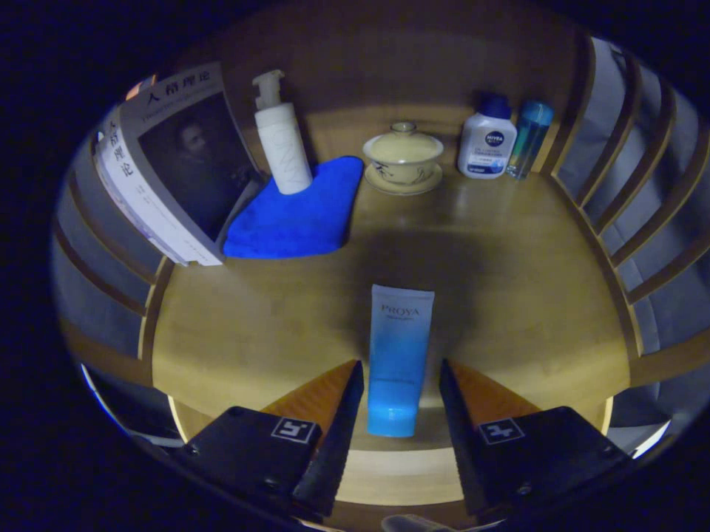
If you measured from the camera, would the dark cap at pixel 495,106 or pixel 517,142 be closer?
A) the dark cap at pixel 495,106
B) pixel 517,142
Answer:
A)
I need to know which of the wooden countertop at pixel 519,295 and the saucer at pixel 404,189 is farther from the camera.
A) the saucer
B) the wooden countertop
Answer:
A)
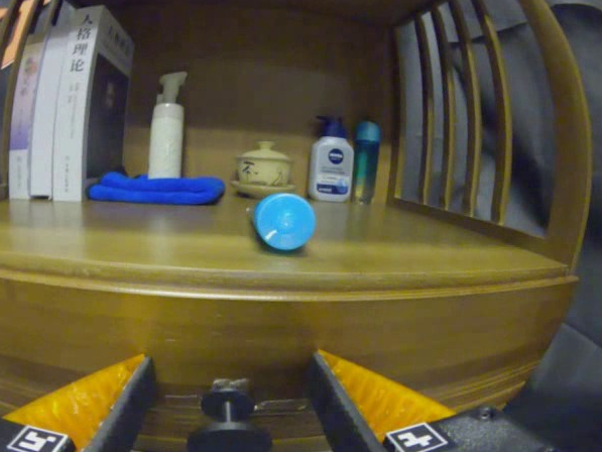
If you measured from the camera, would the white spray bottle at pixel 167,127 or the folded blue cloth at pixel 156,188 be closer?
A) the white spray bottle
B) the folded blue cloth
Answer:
B)
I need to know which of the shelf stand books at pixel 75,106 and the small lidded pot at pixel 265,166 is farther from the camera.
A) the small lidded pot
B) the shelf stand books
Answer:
A)
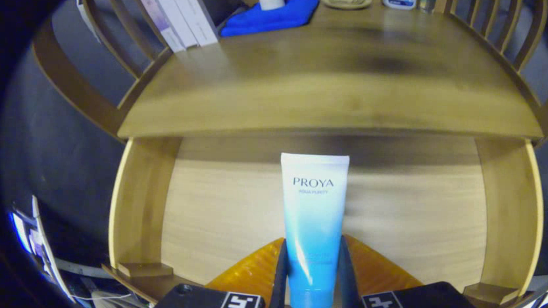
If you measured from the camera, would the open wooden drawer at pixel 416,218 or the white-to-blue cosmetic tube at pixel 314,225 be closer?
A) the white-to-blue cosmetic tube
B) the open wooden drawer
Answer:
A)
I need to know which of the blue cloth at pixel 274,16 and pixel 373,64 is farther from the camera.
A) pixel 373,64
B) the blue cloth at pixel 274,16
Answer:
B)
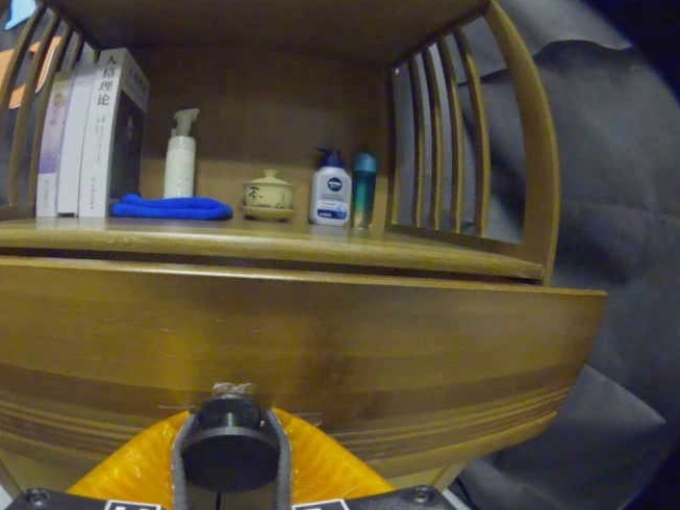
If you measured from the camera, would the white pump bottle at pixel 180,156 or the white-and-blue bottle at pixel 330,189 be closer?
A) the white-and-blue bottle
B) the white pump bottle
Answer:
B)
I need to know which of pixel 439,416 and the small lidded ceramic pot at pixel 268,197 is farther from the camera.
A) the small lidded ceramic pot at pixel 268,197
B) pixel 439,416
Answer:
A)
